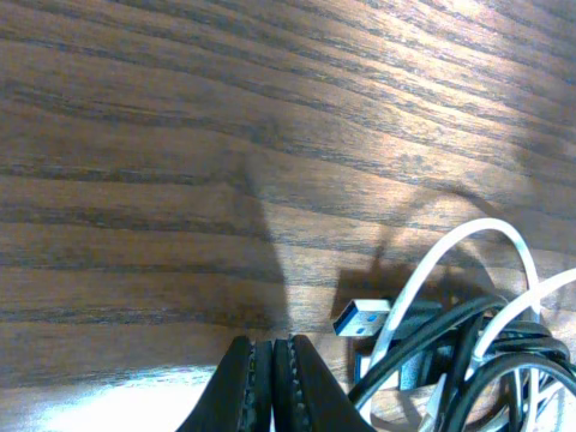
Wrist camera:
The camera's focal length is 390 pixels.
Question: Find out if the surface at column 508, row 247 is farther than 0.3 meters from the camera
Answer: No.

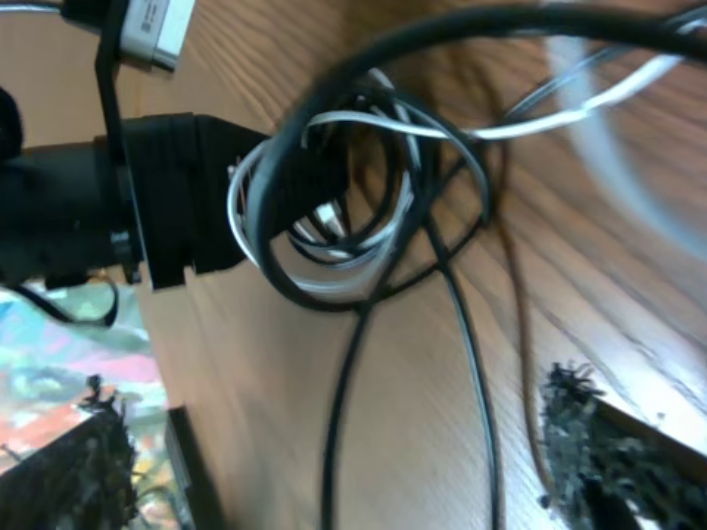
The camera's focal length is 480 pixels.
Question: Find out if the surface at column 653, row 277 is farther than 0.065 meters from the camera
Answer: Yes.

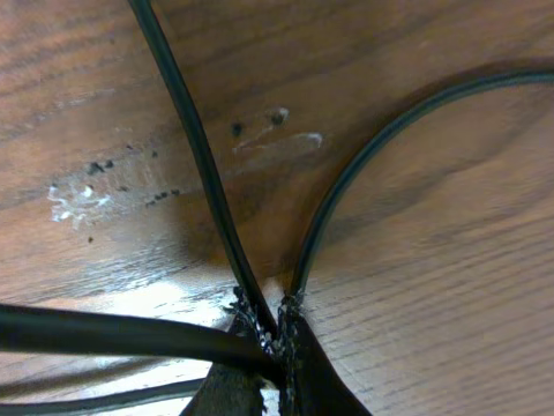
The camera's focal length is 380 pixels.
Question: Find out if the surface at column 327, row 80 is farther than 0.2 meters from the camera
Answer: No.

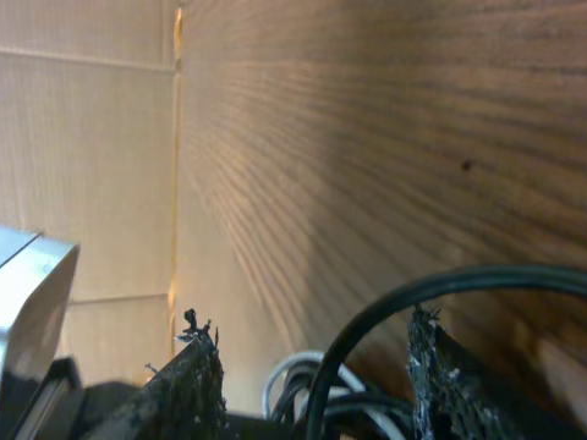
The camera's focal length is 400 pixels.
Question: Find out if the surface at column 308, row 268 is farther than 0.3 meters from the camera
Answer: No.

